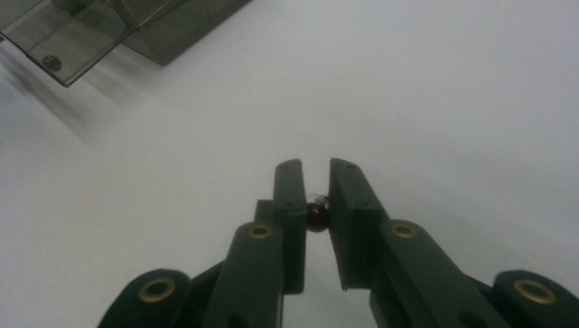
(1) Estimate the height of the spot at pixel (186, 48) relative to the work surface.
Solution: Roughly 0 mm.
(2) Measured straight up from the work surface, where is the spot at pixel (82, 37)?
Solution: Roughly 50 mm.
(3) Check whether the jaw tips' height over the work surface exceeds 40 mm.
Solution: Yes.
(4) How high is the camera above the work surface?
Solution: Roughly 152 mm.
